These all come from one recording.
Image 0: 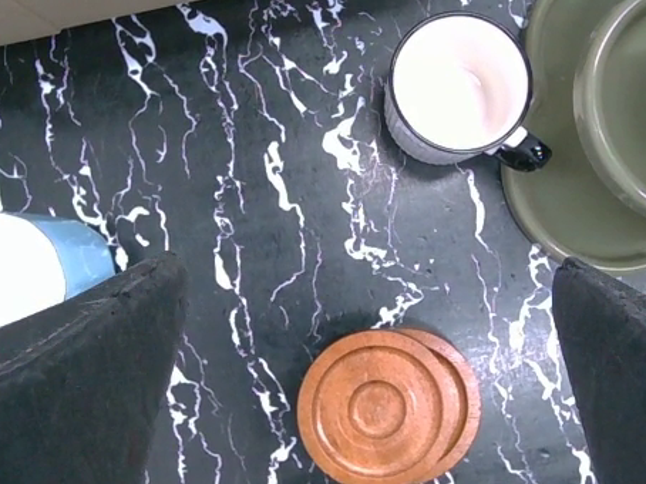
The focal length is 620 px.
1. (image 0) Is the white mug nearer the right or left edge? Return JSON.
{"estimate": "right"}
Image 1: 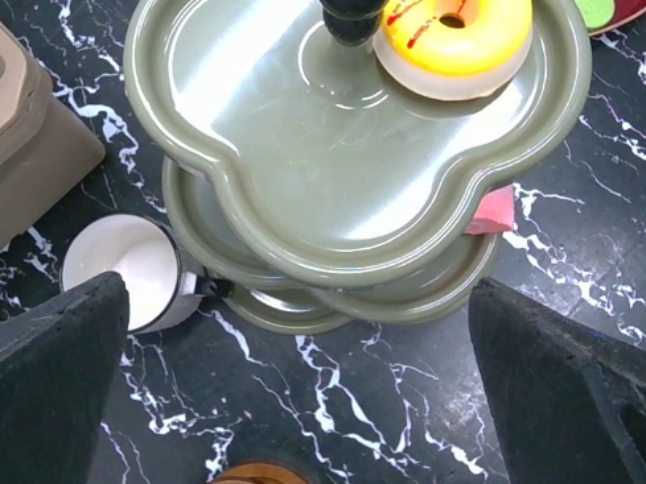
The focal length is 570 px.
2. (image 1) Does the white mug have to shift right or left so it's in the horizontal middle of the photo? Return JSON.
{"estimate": "right"}
